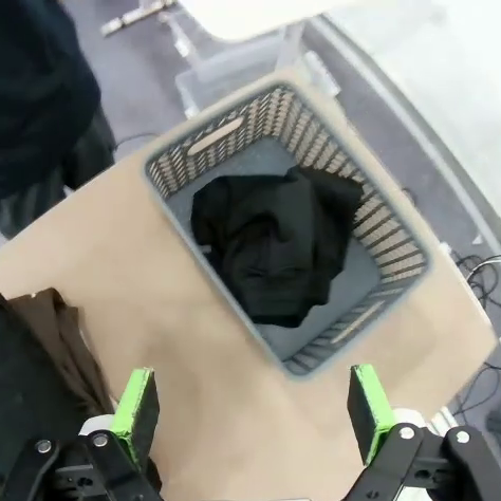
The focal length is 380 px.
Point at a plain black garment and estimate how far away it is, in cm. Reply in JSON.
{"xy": [276, 248], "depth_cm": 36.5}
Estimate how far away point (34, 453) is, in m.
0.086
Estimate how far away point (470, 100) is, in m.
1.286
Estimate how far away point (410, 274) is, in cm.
44.8
